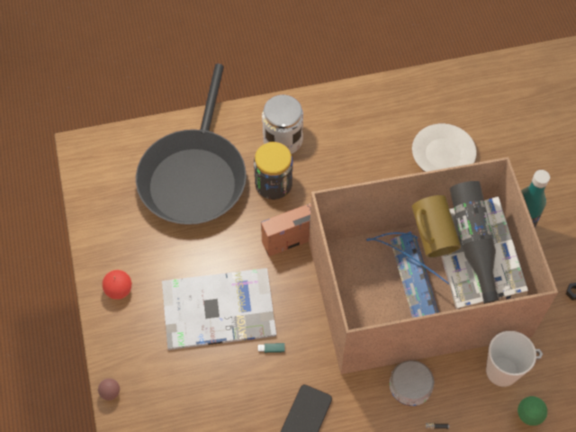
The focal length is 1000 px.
**Question:** Guess how far the point at (266, 278) is from the lens. [m] A rough figure will do. Leave out the unit.
**Answer:** 2.1

**Question:** camera to the point at (164, 230) distance pls
[m] A rough figure will do. Leave out the unit.
**Answer:** 2.1

**Question:** Is the can at pixel (411, 382) more than 3m from where the picture was taken? Write 1 for yes and 0 for no.
**Answer:** 0

**Question:** From where this photo was taken, how far away is the jar at pixel (283, 121), in m? A rough figure will do. Leave out the unit.
**Answer:** 2.1

**Question:** The can at pixel (411, 382) and the pan at pixel (192, 170): distance, in m? A rough figure will do. Leave out the unit.
**Answer:** 0.7

**Question:** Distance of the jar at pixel (283, 121) relative to the point at (261, 295), in m? A rough figure will do. Leave out the unit.
**Answer:** 0.4

**Question:** how far is the point at (328, 297) from the point at (164, 230) in real life
[m] A rough figure will do. Leave out the unit.
**Answer:** 0.4

